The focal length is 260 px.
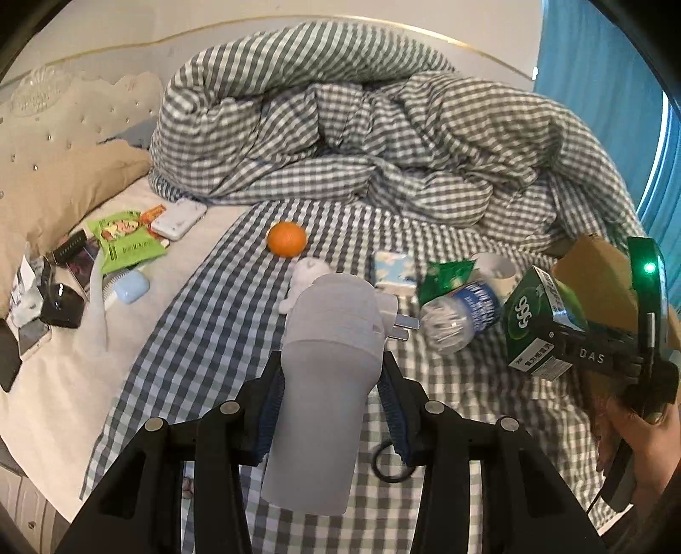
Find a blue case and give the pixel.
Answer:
[132, 287]

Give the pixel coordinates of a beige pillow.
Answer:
(55,179)

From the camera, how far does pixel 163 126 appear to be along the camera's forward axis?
0.271 metres

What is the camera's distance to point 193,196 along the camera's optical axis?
17.70 inches

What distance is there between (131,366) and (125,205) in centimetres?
46.5

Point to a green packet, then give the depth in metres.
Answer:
(447, 275), 0.293 metres

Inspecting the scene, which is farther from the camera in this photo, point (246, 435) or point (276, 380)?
point (276, 380)

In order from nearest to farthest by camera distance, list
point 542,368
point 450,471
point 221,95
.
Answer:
1. point 450,471
2. point 542,368
3. point 221,95

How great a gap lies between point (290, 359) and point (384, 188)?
0.438 meters

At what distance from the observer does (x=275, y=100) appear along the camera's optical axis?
360 mm

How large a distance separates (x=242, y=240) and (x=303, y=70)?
0.955ft

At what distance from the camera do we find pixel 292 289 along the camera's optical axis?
285mm

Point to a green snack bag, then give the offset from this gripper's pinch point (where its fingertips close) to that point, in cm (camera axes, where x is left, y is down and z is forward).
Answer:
(126, 245), offset (28.9, -10.0, 15.4)

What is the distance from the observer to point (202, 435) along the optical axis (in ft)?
0.201

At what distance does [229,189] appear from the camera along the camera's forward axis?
42.1 centimetres

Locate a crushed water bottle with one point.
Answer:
(460,311)

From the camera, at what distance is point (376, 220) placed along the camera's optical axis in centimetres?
45.2

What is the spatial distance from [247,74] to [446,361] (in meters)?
0.470

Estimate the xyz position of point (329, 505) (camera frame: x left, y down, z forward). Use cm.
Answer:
(0.0, 7.8, 7.3)

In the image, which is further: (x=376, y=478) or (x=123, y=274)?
(x=123, y=274)

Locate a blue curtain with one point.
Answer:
[605,64]

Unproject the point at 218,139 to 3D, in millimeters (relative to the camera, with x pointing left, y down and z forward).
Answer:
(169, -230, 325)

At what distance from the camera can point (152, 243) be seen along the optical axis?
1.042 feet
